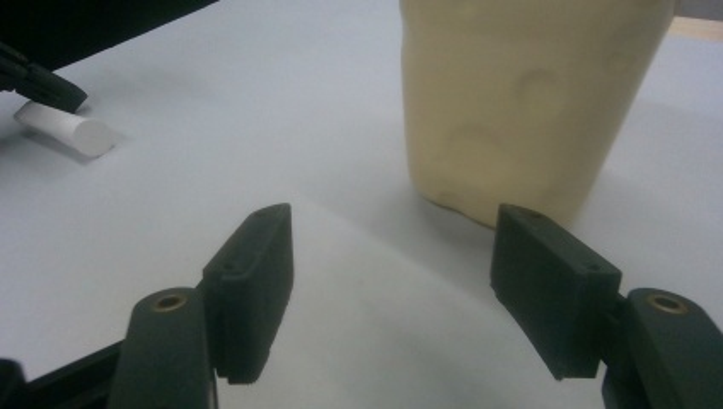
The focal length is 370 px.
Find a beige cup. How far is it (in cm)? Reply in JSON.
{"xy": [522, 69], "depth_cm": 11.6}
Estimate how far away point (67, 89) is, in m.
0.300
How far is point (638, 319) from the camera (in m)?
0.060
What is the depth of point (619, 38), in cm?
10.0
